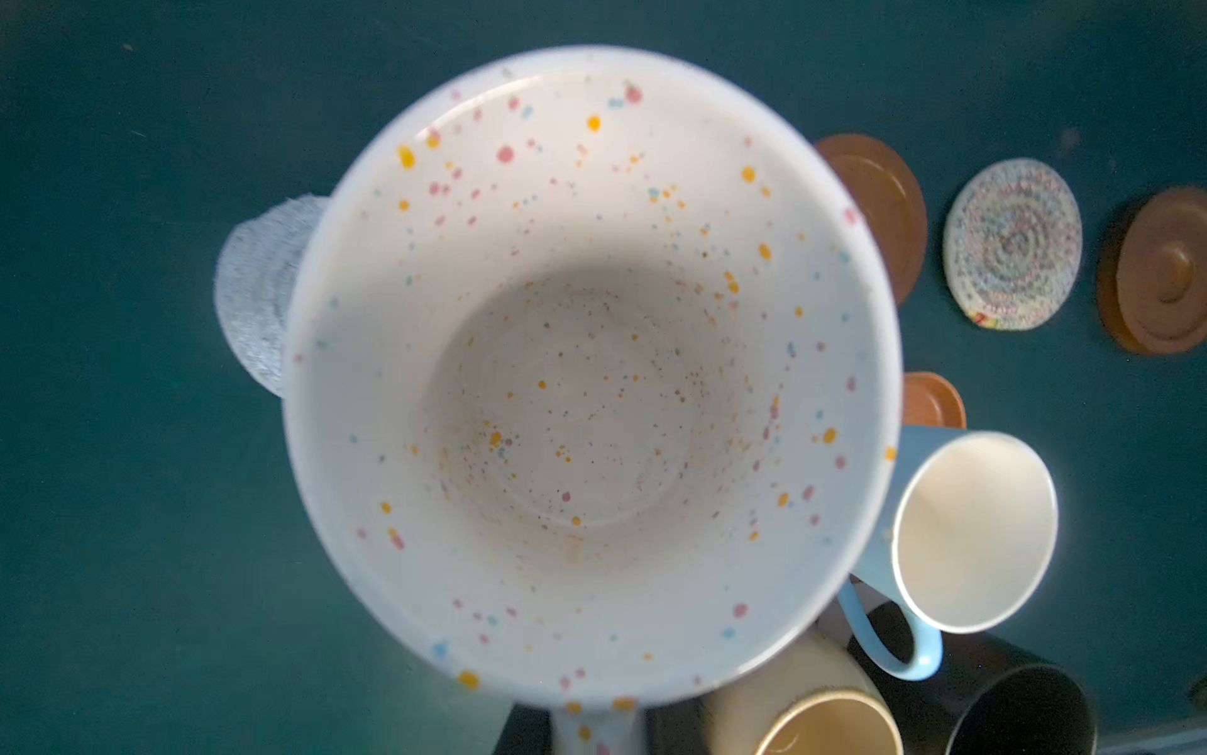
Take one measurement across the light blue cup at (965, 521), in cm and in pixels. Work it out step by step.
Physical span: about 11.2 cm
Opposite edges: (905, 679), (999, 433)
Span in pixels = sqrt((999 - 905)^2 + (679 - 433)^2) = 263 px
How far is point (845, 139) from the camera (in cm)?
25.4
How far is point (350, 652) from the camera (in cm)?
24.6
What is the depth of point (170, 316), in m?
0.216
